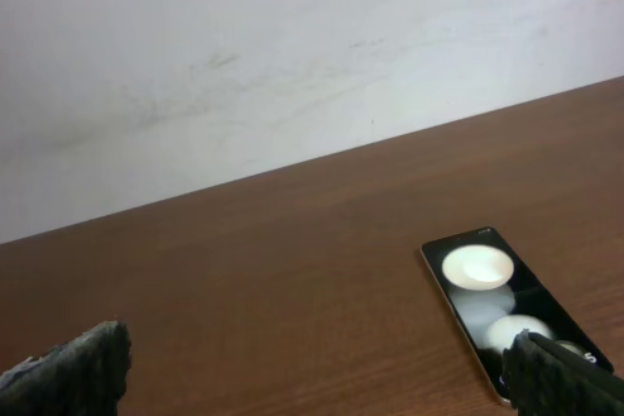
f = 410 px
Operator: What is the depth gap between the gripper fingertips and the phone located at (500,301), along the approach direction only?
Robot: around 175 millimetres
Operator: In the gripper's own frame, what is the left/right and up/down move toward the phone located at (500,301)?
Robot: 132 millimetres to the right, then 129 millimetres down
